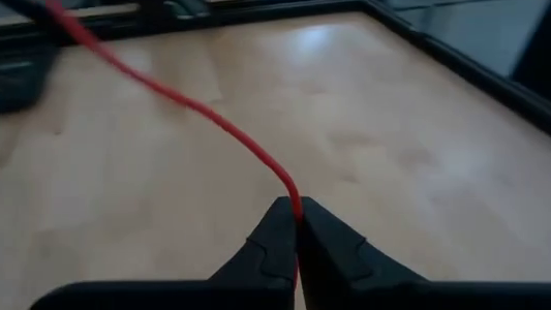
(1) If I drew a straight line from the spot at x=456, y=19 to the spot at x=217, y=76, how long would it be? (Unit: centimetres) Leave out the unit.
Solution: 313.8
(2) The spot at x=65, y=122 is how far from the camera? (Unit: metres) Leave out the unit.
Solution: 0.359
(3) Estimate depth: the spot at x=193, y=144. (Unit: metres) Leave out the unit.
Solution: 0.335
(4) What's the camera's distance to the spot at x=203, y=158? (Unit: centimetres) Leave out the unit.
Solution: 31.7
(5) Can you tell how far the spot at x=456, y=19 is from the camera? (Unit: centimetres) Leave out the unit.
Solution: 290.5
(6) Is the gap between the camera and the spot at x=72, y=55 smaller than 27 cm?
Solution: No.
